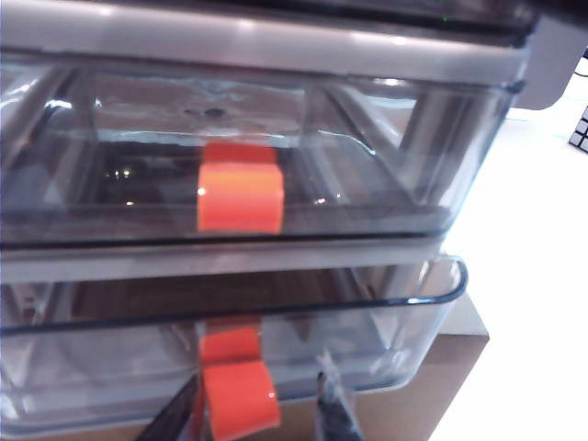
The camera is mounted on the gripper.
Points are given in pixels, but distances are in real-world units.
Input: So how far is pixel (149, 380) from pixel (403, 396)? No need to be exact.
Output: Straight line: 0.12 meters.
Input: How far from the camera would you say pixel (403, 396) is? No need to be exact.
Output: Looks like 0.19 meters.
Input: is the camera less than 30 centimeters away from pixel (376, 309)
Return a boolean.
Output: true
